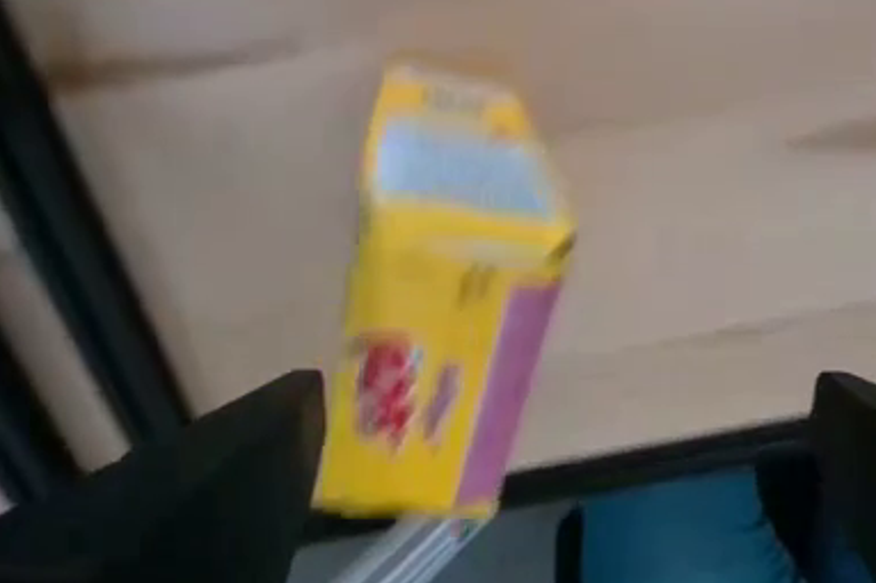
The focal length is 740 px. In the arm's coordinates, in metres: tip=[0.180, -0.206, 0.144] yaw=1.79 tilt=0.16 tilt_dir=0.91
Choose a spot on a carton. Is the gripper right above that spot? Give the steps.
Carton: at (467, 229)
Going straight down, the gripper lands at: (544, 292)
Error right in the picture ≈ -0.015 m
Error up in the picture ≈ 0.012 m
Picture right, in the arm's axes = (cos(yaw), sin(yaw)) = (cos(1.79), sin(1.79)) = (-0.217, 0.976)
Picture up, in the arm's axes = (-sin(yaw), cos(yaw)) = (-0.976, -0.217)
Move = error right × picture right + error up × picture up = -0.015 × (-0.217, 0.976) + 0.012 × (-0.976, -0.217) = (-0.008, -0.017) m
Goal = tip + move = (0.180, -0.206) + (-0.008, -0.017) = (0.172, -0.223) m
Length of the move = √((-0.008)² + (-0.017)²) = 0.019 m
Lined up (within 0.02 m)? 0.019 < 0.02, so yes
